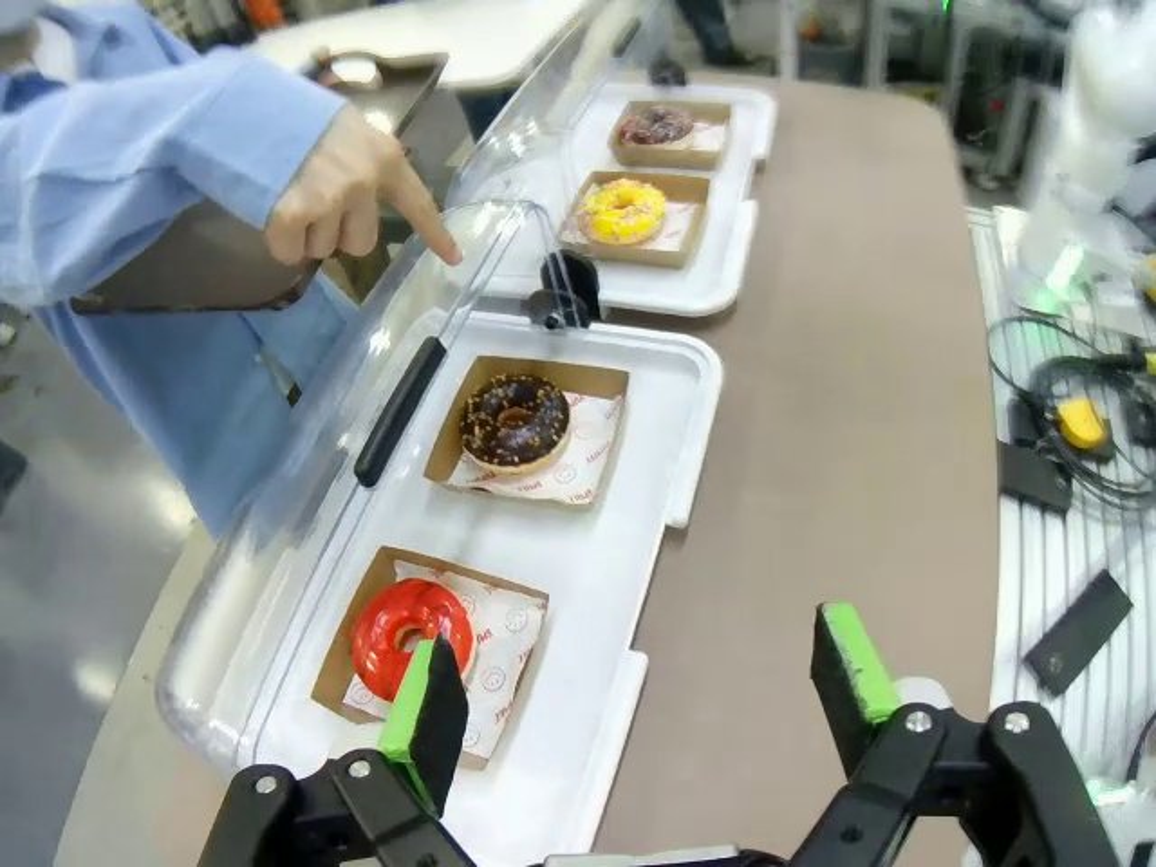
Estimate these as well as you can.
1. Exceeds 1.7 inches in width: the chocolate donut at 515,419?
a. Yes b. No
a. Yes
